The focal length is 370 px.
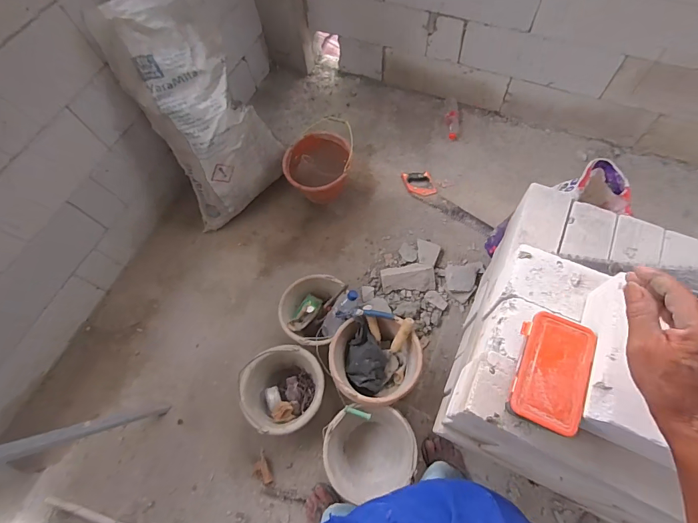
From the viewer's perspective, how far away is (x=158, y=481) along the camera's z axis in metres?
1.28

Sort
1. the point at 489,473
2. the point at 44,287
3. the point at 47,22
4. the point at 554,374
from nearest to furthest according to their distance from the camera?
the point at 554,374, the point at 47,22, the point at 489,473, the point at 44,287

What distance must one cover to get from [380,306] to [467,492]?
3.011ft

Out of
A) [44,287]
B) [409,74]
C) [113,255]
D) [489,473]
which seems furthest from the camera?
[409,74]

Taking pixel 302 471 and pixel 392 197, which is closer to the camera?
pixel 302 471

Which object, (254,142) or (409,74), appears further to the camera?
(409,74)

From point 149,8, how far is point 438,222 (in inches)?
47.12

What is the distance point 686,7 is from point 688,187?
755mm

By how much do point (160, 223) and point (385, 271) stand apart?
94.1cm

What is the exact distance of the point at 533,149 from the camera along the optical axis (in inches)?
64.73

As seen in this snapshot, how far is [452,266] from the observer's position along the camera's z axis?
1431 mm

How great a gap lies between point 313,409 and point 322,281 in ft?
1.43

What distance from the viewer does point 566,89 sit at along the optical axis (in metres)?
1.49

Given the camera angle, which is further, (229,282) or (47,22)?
(229,282)

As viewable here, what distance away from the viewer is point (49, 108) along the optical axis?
1101 mm

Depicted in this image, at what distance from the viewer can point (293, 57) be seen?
1808 millimetres

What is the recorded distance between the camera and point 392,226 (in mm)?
1568

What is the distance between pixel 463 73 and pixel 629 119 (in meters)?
0.72

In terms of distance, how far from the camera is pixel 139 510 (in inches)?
49.03

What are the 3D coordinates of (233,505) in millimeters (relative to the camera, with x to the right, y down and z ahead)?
(-359, 764, 1230)

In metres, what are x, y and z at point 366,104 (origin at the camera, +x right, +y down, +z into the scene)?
(0.088, -0.791, 1.834)

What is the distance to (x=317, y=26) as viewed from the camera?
5.599ft

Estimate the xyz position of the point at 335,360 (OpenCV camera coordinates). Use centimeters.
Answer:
(-4.0, 30.2, 116.7)
